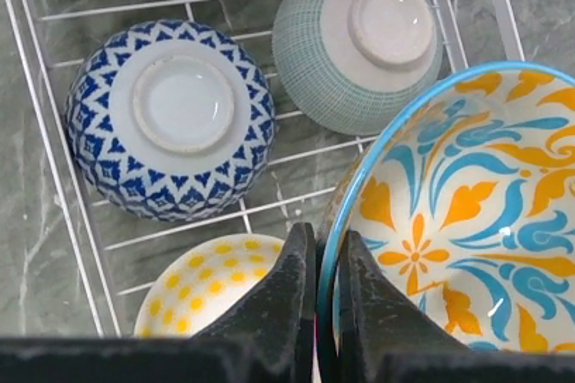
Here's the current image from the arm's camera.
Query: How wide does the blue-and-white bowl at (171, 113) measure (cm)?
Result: 10.5 cm
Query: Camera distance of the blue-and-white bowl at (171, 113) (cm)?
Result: 26.6 cm
